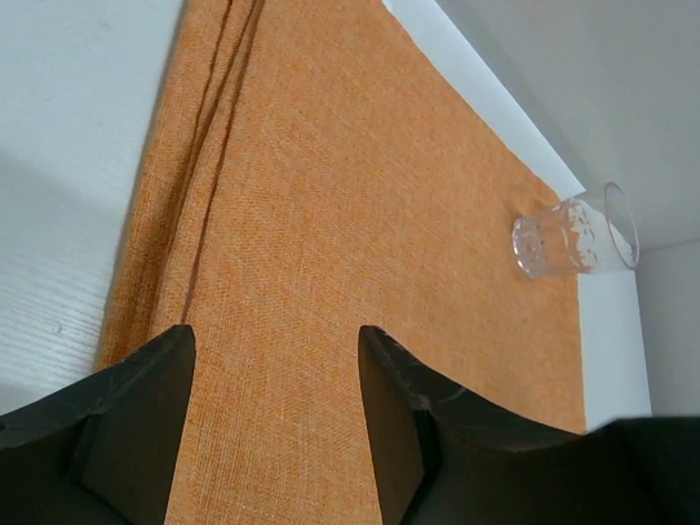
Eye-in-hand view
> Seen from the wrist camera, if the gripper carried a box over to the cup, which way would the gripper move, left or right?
right
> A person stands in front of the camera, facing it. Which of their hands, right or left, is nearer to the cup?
left
